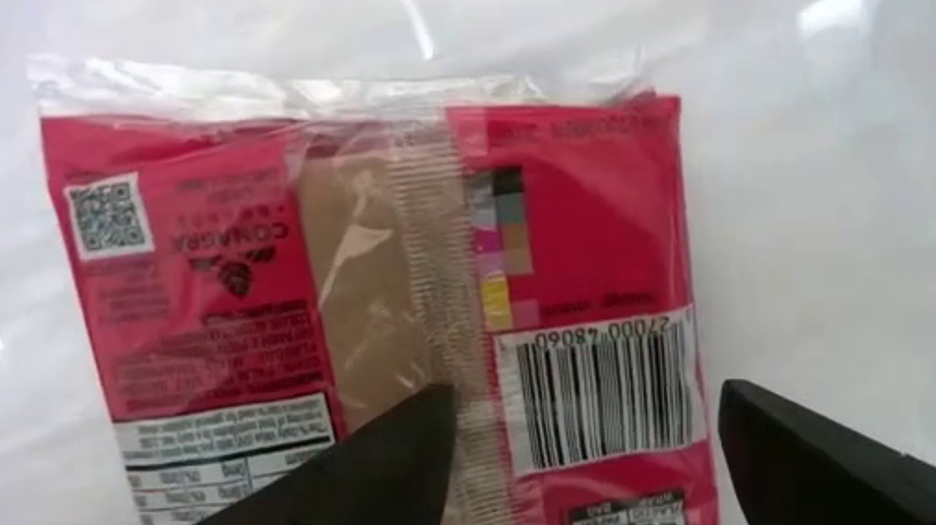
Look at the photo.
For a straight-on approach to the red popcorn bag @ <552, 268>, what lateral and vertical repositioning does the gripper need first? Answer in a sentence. Pointing the fingers straight at the red popcorn bag @ <552, 268> calls for a shift of 0.7 cm left and 2.9 cm up.
